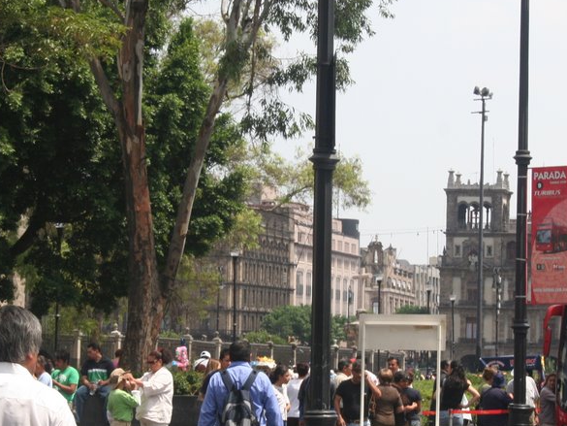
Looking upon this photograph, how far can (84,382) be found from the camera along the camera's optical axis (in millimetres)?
25453

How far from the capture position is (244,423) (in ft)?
40.6

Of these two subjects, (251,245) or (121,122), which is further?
(251,245)

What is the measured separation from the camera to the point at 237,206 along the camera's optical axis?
41291 mm

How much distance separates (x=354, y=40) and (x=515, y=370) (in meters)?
8.87

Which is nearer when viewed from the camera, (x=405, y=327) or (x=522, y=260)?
(x=405, y=327)

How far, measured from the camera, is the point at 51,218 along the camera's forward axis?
3866 cm

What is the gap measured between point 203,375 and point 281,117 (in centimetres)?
514

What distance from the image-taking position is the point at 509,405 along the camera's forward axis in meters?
21.5

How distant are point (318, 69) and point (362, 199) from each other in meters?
49.4

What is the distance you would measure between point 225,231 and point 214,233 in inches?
34.9

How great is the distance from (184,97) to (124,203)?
3233 mm

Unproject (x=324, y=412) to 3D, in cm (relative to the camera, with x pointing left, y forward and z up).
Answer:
(-35, 1302, -173)

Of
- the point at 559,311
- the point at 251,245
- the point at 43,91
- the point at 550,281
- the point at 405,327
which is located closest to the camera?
the point at 405,327

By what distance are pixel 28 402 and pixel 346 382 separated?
15910 mm

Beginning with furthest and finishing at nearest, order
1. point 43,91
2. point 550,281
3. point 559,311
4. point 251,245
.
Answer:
point 251,245, point 43,91, point 559,311, point 550,281

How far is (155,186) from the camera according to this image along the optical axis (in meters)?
38.2

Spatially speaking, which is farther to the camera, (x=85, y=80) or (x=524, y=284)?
(x=85, y=80)

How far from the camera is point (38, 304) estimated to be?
39125 millimetres

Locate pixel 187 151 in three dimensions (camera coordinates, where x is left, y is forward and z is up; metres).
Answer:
(2.51, 39.44, 1.60)

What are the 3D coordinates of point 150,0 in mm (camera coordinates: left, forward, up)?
(2741, 31137, 4378)

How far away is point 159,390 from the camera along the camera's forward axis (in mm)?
19736

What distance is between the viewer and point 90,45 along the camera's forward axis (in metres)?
24.5
